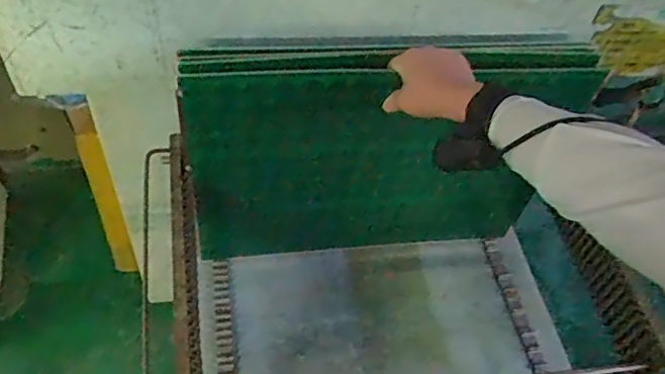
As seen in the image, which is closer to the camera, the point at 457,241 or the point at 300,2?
the point at 300,2

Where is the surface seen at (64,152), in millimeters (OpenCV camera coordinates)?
(-837, -109, 1848)

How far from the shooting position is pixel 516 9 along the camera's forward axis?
32.53 inches

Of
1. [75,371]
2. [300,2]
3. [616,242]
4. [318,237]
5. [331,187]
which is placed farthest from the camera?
[75,371]

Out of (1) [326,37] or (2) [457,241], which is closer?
(1) [326,37]

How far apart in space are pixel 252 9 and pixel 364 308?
537 mm

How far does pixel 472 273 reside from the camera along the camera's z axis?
42.79 inches

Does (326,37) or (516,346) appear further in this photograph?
(516,346)

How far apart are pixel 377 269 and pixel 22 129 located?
1.25 metres

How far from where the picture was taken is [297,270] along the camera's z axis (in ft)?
3.47

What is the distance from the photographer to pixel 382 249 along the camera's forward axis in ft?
3.58

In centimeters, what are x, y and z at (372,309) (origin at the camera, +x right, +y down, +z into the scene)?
(6.9, 21.3, 102.9)

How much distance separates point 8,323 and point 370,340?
0.99 metres

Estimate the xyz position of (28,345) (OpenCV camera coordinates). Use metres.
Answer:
(-0.763, 0.398, 1.489)

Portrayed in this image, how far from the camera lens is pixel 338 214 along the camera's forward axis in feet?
3.34

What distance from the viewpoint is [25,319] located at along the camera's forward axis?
1.50 meters

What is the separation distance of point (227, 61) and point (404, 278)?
1.765ft

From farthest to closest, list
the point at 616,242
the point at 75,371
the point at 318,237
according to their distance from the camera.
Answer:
the point at 75,371
the point at 318,237
the point at 616,242

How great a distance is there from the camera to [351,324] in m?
1.01

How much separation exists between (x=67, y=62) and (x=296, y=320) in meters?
0.53

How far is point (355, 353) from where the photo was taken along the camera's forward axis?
38.45 inches

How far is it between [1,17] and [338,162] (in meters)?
0.48

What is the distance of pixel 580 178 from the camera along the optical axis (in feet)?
1.61
